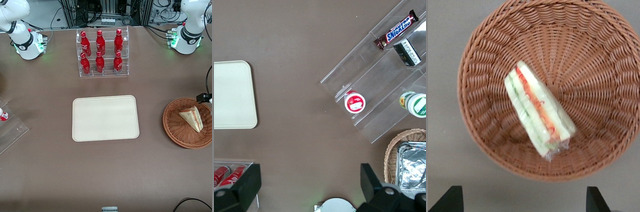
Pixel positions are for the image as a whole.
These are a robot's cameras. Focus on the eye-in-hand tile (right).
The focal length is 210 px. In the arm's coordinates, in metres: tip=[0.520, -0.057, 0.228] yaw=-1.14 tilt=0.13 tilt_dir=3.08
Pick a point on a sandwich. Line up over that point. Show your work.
Sandwich: at (538, 117)
Going straight down, the gripper lands at: (537, 138)
Offset right in the picture ≈ 0.001 m
Offset up in the picture ≈ 0.025 m
Picture right, in the arm's axes = (cos(yaw), sin(yaw)) = (cos(-1.14), sin(-1.14)) = (0.418, -0.909)
Picture up, in the arm's axes = (-sin(yaw), cos(yaw)) = (0.909, 0.418)
Move = offset right × picture right + offset up × picture up = 0.001 × (0.418, -0.909) + 0.025 × (0.909, 0.418) = (0.023, 0.010) m
Target = tip + move = (0.520, -0.057) + (0.023, 0.010) = (0.543, -0.047) m
Distance to move = √(0.023² + 0.010²) = 0.025 m
Lined up before moving (within 0.02 m)? 0.025 ≥ 0.02, so no
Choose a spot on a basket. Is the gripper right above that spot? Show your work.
Basket: at (605, 71)
Going straight down, the gripper lands at: (537, 138)
Offset right in the picture ≈ 0.106 m
Offset up in the picture ≈ 0.079 m
Picture right, in the arm's axes = (cos(yaw), sin(yaw)) = (cos(-1.14), sin(-1.14)) = (0.418, -0.909)
Picture up, in the arm's axes = (-sin(yaw), cos(yaw)) = (0.909, 0.418)
Move = offset right × picture right + offset up × picture up = 0.106 × (0.418, -0.909) + 0.079 × (0.909, 0.418) = (0.116, -0.063) m
Target = tip + move = (0.520, -0.057) + (0.116, -0.063) = (0.636, -0.120) m
Distance to move = √(0.116² + (-0.063)²) = 0.132 m
Lined up (within 0.02 m)? 0.132 ≥ 0.02, so no
